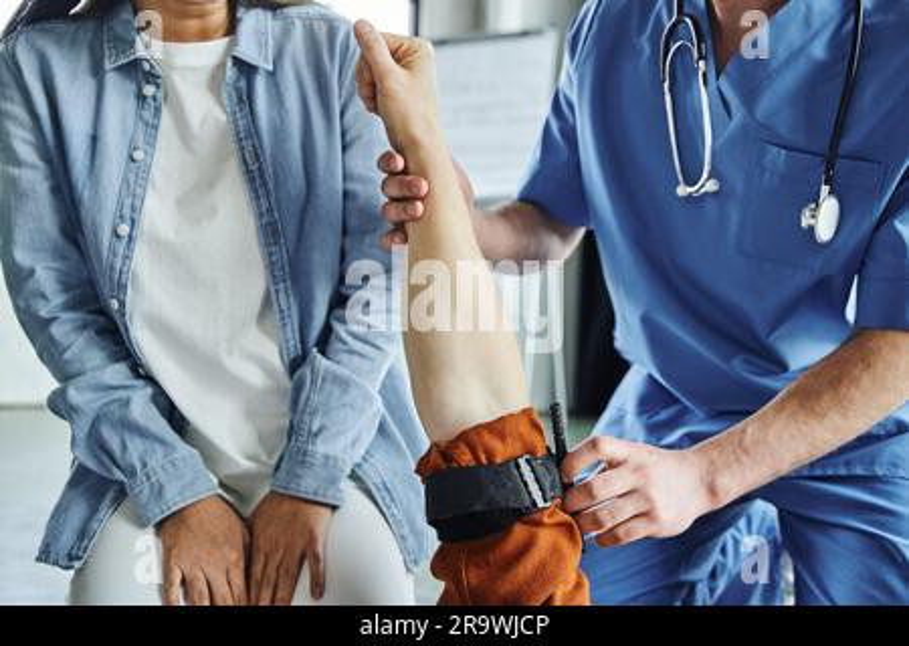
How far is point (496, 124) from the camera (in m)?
1.65
